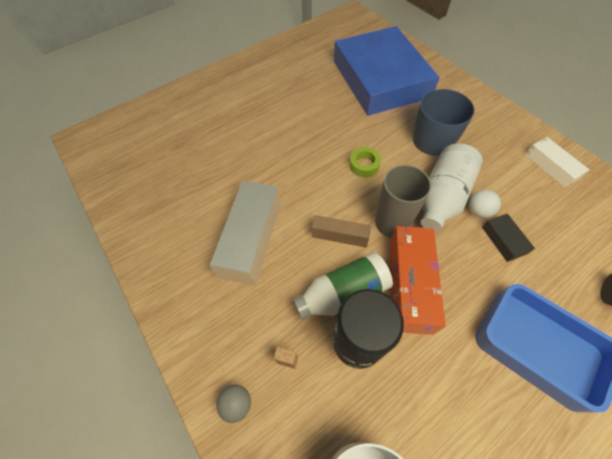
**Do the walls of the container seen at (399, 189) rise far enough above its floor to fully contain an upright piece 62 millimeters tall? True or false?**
true

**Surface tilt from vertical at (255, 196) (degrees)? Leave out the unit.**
90

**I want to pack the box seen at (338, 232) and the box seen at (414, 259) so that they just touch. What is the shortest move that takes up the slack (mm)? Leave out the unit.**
33

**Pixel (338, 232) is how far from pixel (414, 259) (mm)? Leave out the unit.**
110

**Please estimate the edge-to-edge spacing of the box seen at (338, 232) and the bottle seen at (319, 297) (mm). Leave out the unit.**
22

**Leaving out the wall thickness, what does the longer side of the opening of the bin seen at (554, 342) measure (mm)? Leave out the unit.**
127

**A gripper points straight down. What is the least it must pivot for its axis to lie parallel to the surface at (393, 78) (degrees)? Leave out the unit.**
90

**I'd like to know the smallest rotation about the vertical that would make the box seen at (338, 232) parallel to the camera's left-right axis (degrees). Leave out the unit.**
13

